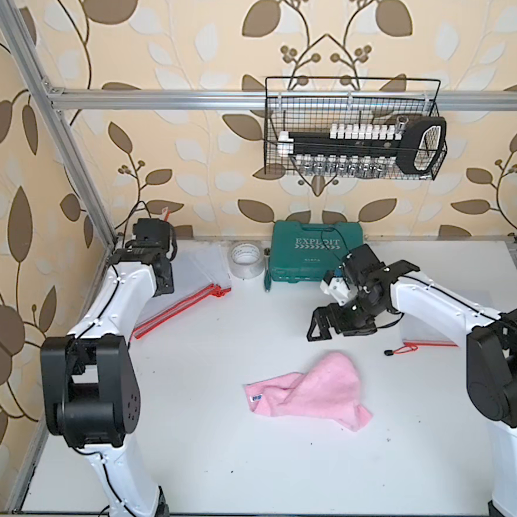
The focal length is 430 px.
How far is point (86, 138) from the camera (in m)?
1.021
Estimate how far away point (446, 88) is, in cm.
92.1
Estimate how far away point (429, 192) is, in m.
1.140
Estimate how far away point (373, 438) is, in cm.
90.3
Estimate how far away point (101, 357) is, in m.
0.494
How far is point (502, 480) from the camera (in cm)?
63.6
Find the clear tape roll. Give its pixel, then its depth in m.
(246, 260), 1.168 m
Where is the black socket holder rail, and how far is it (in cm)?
(344, 149), 86.0 cm
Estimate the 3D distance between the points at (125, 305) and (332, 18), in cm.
66.0
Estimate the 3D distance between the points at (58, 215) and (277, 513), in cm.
81.8
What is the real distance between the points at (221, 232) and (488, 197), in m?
0.740
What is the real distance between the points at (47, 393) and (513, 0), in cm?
99.0
